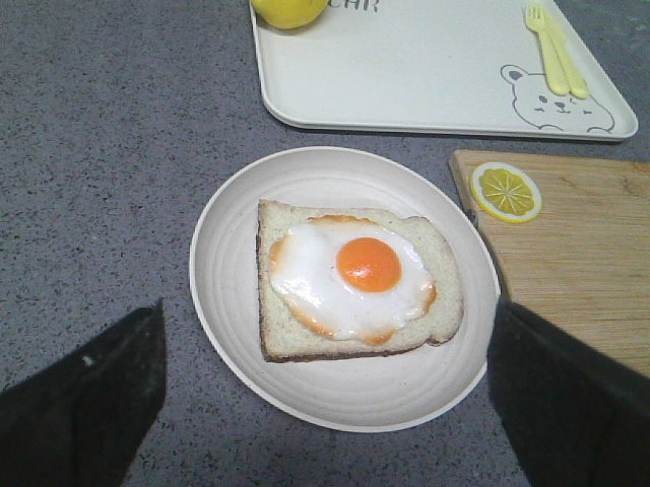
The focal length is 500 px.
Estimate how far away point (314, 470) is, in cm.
26.6
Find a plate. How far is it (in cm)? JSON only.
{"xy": [371, 395], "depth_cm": 29.0}
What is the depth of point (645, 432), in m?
0.066
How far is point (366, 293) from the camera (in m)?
0.304
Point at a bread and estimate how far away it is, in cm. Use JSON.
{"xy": [287, 340], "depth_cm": 28.5}
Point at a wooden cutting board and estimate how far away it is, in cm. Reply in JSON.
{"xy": [574, 264], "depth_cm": 36.8}
